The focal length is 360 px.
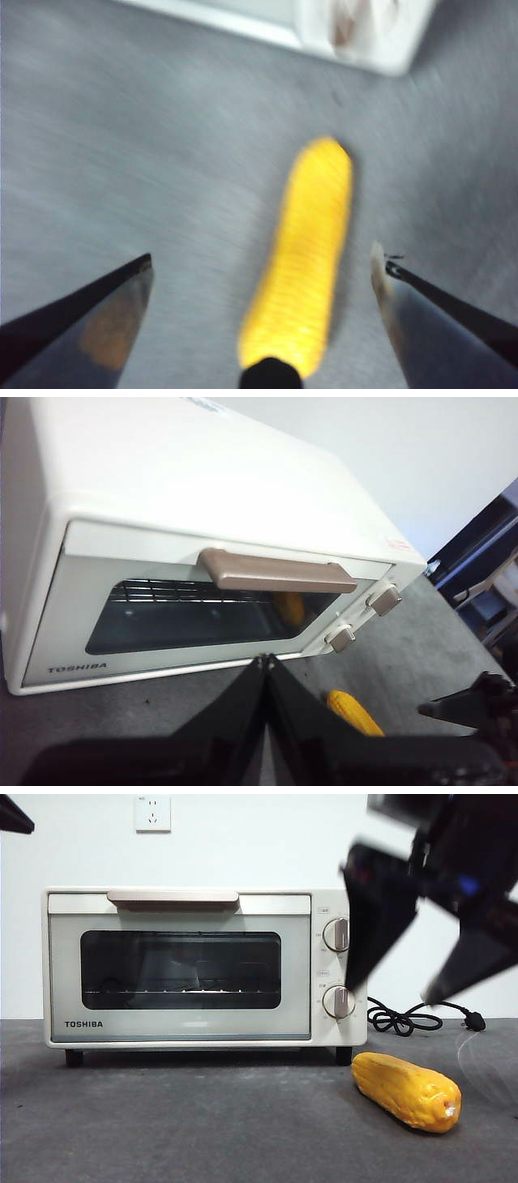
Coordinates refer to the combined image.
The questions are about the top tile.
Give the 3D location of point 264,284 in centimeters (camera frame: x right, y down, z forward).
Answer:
(-0.1, 5.3, 21.3)

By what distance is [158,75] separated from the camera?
0.260 metres

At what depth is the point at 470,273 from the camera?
0.208 m

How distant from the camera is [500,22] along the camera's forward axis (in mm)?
244

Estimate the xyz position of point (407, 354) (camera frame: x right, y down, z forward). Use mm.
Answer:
(43, 48, 110)

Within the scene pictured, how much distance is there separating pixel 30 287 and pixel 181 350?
0.106 metres

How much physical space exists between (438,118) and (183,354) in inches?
8.33

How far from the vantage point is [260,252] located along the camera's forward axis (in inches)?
8.77

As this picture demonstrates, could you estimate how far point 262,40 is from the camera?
259 millimetres

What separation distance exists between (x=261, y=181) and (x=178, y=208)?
0.056 m

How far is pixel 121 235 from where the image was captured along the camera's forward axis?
23.4 cm

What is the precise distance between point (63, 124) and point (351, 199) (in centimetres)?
20.4

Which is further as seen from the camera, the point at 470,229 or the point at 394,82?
the point at 394,82

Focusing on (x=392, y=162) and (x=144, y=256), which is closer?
(x=144, y=256)

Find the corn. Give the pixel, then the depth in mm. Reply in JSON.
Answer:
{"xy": [304, 250], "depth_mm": 205}

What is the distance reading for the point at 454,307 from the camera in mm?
93

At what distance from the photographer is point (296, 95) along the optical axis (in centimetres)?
24.6

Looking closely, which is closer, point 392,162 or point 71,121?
point 392,162
